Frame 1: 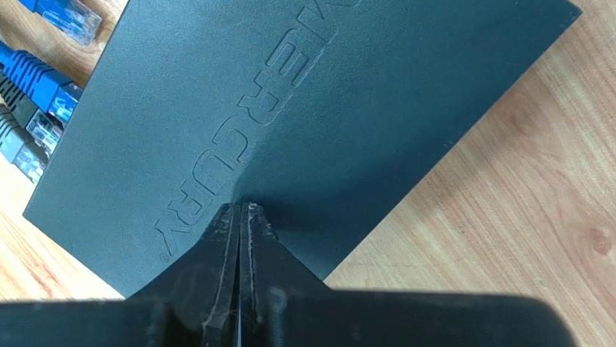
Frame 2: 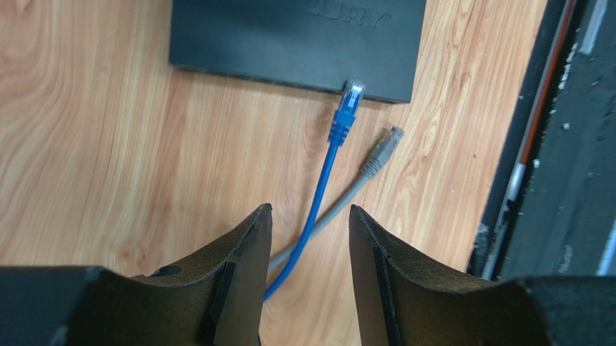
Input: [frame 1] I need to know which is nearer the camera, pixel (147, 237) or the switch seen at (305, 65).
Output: The switch seen at (305, 65).
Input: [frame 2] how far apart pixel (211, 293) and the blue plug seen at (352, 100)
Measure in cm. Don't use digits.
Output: Sixteen centimetres.
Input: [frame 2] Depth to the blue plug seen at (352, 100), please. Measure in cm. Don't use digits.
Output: Twenty centimetres.
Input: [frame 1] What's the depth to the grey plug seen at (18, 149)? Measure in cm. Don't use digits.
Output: Seventeen centimetres.
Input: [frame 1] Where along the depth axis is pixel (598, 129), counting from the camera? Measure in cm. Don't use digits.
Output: Fifteen centimetres.
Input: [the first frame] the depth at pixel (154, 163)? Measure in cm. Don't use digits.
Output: Fifteen centimetres.
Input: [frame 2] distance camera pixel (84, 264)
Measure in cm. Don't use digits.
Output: Twenty-one centimetres.
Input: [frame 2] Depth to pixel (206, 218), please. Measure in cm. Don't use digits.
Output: Twenty-two centimetres.
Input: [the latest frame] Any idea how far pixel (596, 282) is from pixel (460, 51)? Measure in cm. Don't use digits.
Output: Twenty-six centimetres.
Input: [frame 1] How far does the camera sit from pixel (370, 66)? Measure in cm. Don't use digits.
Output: Thirteen centimetres.
